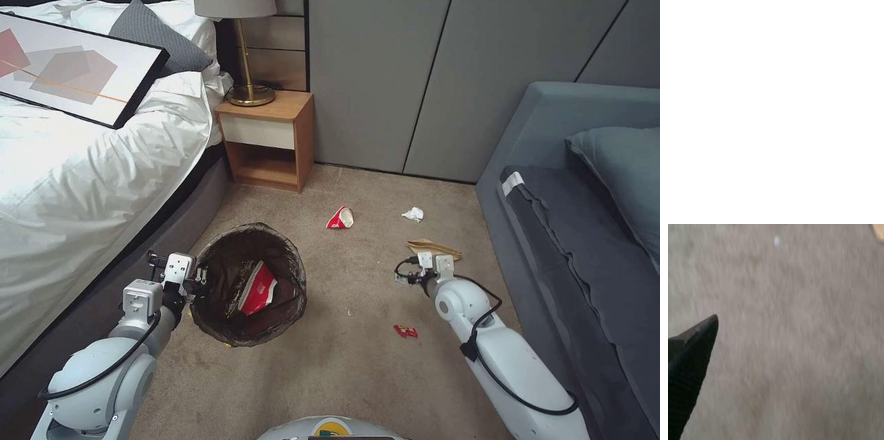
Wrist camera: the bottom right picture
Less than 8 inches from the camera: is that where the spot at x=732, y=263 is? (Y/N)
N

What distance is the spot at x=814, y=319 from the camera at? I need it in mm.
315 millimetres

